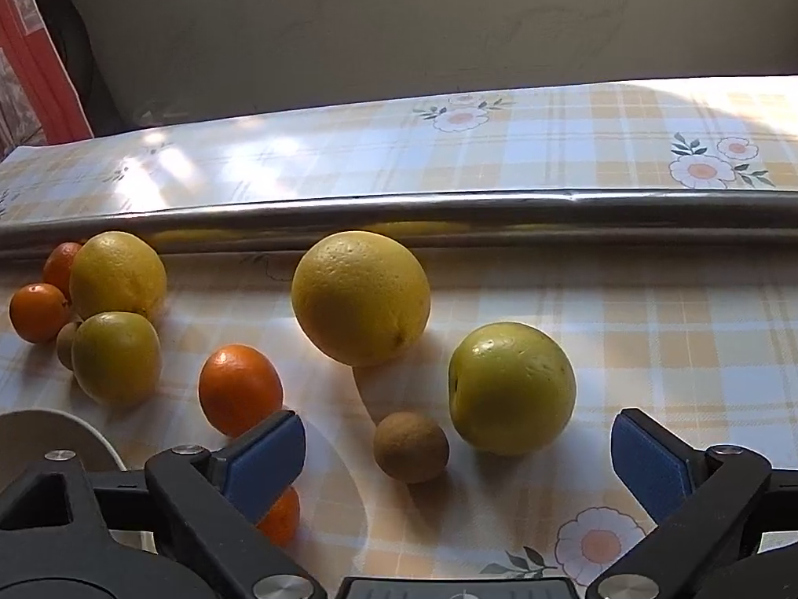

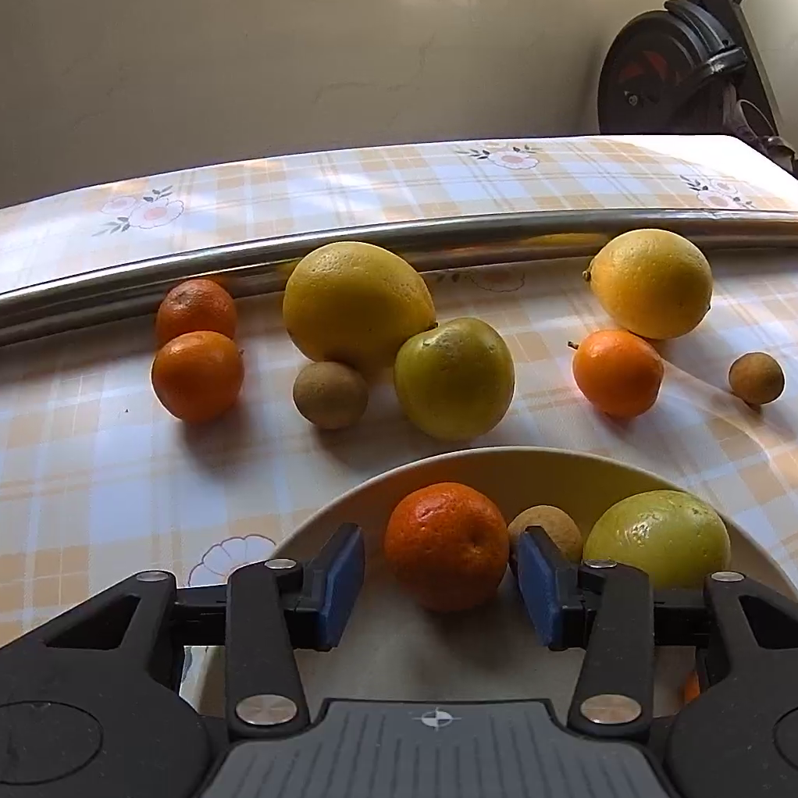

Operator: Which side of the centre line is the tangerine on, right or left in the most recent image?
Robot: right
